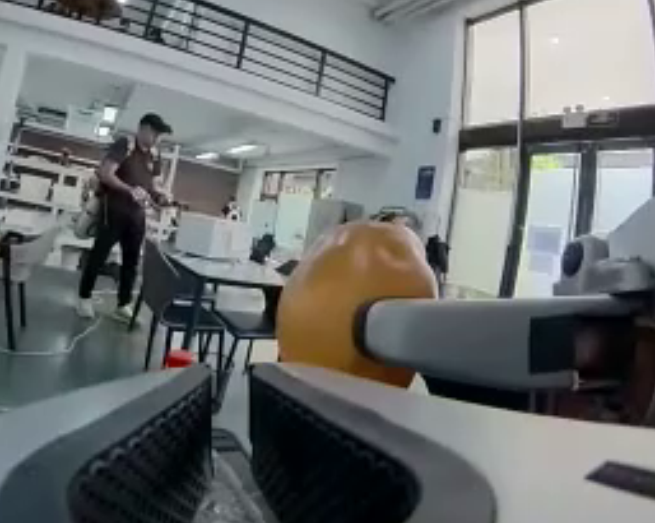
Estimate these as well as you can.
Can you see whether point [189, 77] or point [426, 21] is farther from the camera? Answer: point [426, 21]
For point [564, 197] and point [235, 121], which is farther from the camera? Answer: point [235, 121]
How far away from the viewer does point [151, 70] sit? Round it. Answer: roughly 3.5m
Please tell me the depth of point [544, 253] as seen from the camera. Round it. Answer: roughly 4.1m
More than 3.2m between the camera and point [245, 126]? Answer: yep
